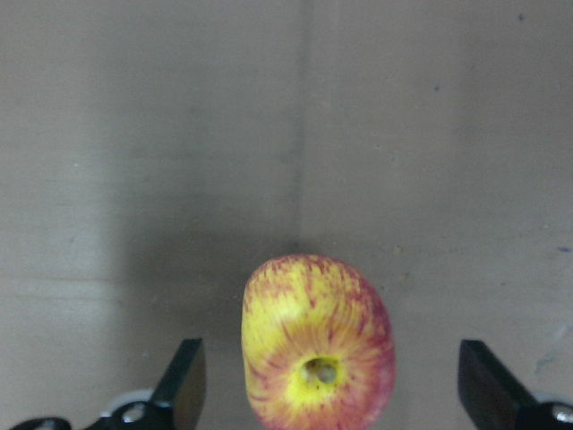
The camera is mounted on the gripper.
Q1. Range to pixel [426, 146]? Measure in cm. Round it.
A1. 20 cm

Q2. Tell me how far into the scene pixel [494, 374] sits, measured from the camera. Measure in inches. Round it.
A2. 4 in

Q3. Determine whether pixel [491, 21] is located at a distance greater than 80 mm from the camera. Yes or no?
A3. Yes

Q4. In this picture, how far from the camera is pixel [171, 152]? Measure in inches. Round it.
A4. 8 in

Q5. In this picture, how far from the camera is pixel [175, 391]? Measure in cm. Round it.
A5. 11 cm

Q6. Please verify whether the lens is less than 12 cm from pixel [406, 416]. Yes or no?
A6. No

